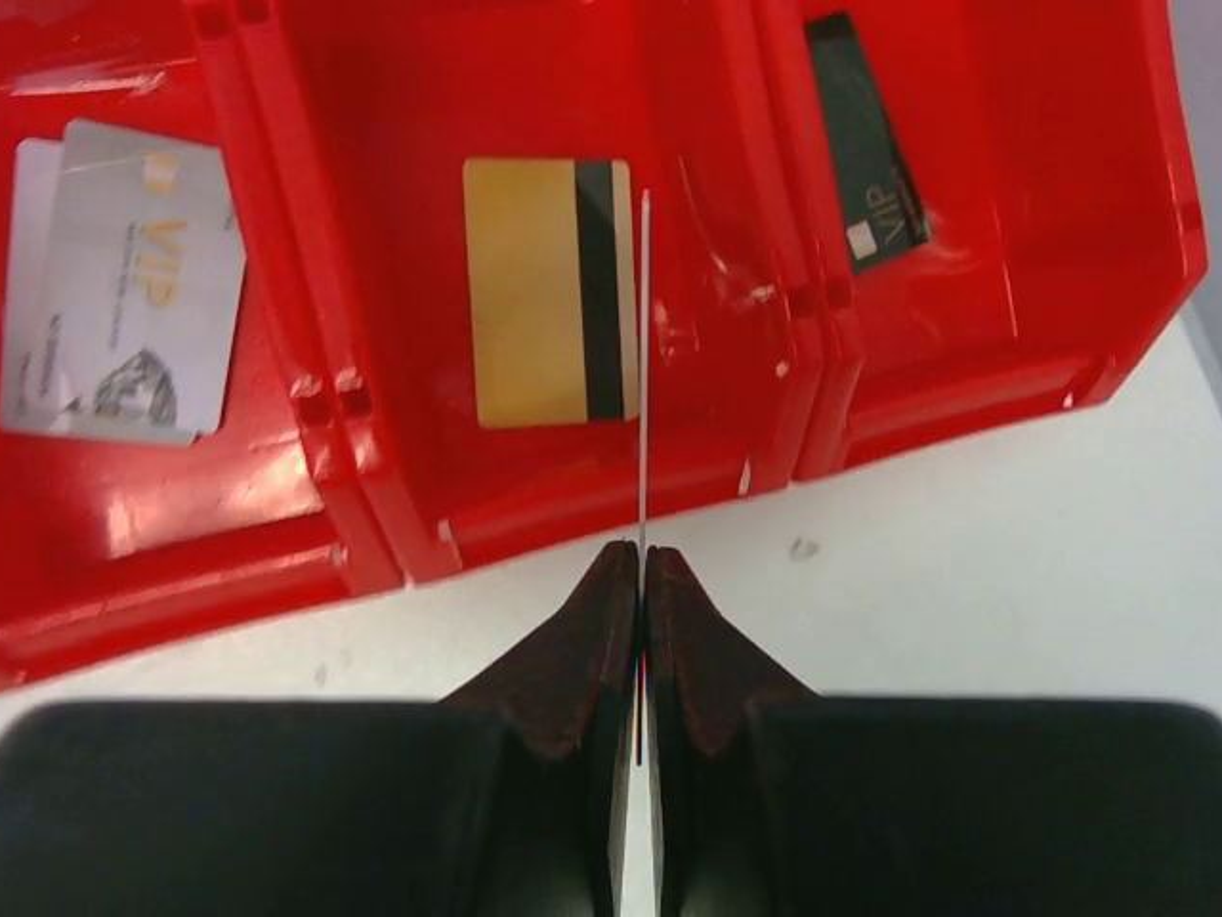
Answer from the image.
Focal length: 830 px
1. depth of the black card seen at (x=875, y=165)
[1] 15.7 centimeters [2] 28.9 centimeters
[2] 28.9 centimeters
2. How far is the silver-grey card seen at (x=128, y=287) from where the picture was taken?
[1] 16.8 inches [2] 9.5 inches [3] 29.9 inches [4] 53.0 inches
[2] 9.5 inches
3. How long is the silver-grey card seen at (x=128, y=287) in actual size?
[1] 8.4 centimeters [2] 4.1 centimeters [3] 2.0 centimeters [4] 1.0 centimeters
[1] 8.4 centimeters
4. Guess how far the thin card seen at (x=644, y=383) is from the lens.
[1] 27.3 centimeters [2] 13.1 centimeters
[1] 27.3 centimeters
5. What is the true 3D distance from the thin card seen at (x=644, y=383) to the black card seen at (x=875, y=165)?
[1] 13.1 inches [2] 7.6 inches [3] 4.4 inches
[3] 4.4 inches
